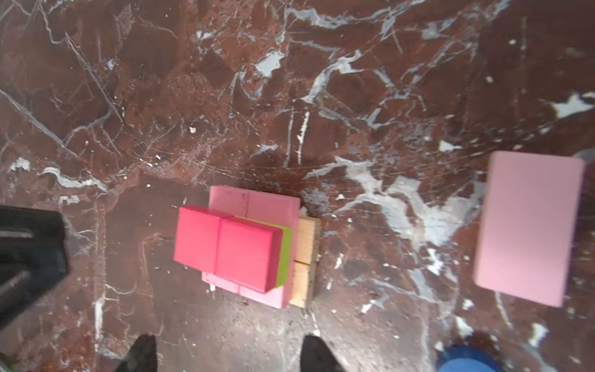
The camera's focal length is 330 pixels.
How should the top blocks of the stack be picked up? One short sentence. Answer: Grip one block gently by its opposite sides and lift it straight up so the rest of the stack isn't knocked over.
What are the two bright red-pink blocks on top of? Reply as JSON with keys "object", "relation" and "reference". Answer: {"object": "two bright red-pink blocks", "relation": "on top of", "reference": "stack of pale pink, lime-green and wooden blocks"}
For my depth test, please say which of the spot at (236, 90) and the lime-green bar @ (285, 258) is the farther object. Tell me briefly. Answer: The spot at (236, 90), by depth.
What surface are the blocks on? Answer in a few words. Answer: Reddish-brown marble with pale veins
